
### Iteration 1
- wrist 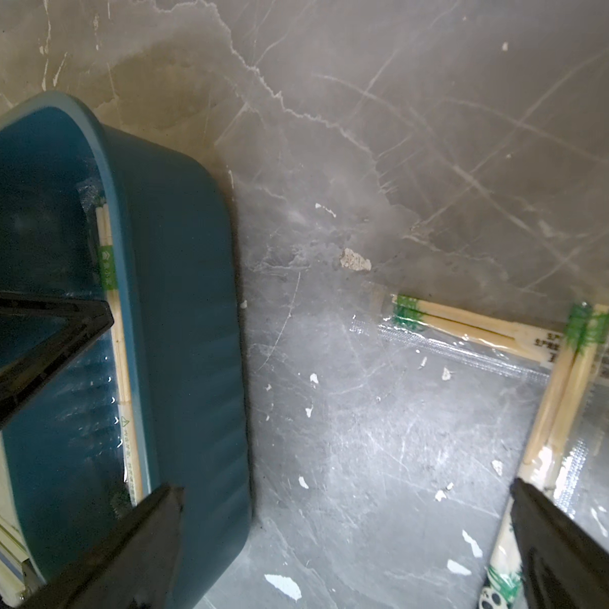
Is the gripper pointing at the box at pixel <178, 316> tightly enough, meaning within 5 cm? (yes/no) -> No
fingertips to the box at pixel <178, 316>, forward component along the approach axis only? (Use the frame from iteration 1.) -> About 6.4 cm along the axis.

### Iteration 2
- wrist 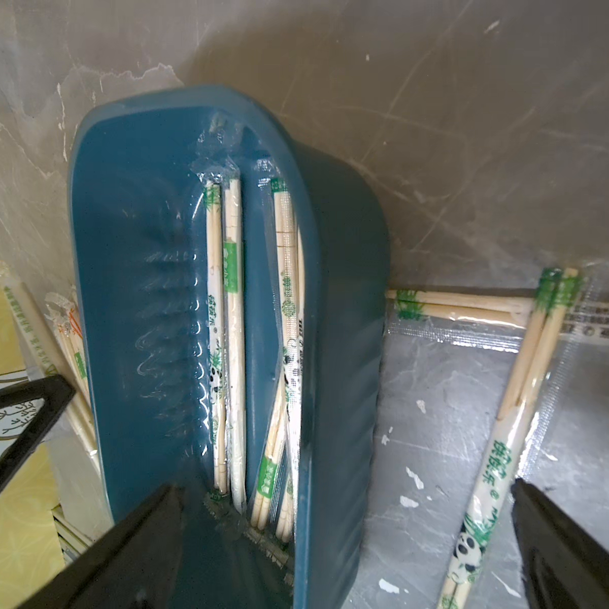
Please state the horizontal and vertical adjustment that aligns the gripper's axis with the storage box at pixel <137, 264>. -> 11.1 cm left and 2.1 cm up should do it.
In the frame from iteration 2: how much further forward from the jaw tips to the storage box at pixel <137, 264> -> That'd be 11.7 cm.
